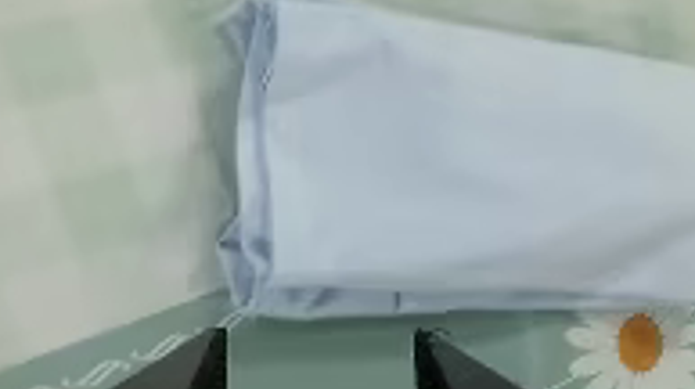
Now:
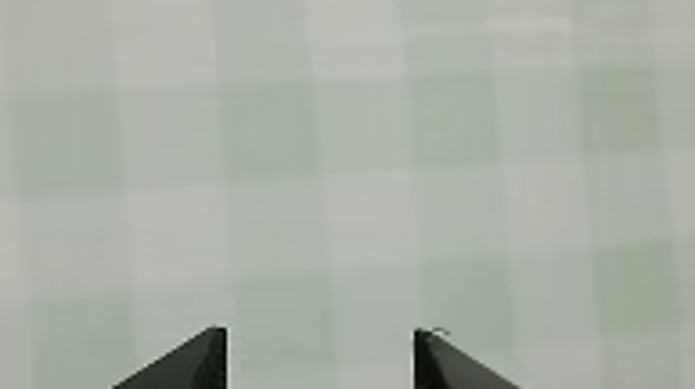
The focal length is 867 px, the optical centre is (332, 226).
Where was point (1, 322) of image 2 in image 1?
out of view
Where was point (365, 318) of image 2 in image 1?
[4, 255]
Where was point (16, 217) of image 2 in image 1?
out of view
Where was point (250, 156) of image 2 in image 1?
out of view
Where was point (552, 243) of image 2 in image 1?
[161, 153]
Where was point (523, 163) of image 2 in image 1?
[118, 91]
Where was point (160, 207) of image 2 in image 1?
out of view
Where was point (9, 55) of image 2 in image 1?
out of view
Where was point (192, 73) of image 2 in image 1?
out of view
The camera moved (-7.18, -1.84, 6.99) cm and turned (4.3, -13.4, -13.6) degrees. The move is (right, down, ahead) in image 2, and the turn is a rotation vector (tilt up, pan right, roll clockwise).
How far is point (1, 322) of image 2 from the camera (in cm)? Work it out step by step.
In image 1: out of view, so can't triangulate
Depth by eye ≈ 32.3 cm
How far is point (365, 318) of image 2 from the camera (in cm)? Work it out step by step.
In image 1: (4, 255)
Lens distortion: small
Without the rotation = (4, 255) rotated by (-4.3, 13.4, 13.6) degrees = (213, 266)
Shift in x = 213 − 365 = -152 px
Pixels from centre = 213 − 332 = -119 px
Depth = (focal length × move right − pixels from centre × move ahead) / shift = (867 × (-7.18) − (-119) × 6.99) / (-152) = (-6225.06 − (-831.81)) / (-152) = -5393.25 / (-152) = 35.5 cm
